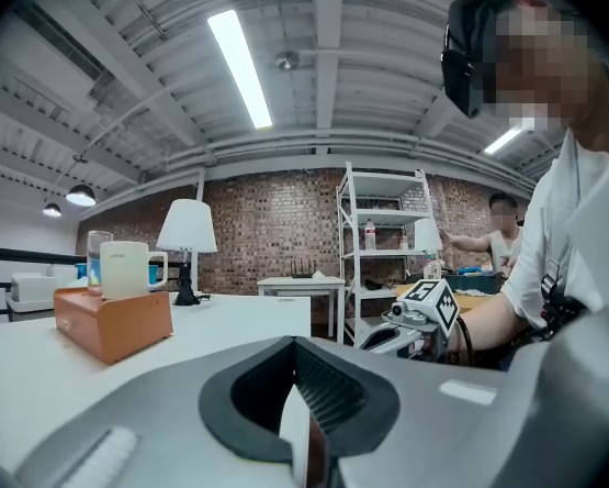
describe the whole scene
An indoor workspace with a brick wall, a white ceiling with exposed beams and pipes, and white tables and shelving. A person in a white shirt and headgear is on the right near a device with a black-and-white marker, and another person is further back. A lamp and some drinkware are on the left side.
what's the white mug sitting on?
The white mug is on top of an orange-brown box on the white table.
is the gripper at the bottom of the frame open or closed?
Closed or nearly so, tips together.
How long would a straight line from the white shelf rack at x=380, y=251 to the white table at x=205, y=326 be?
5.3 ft
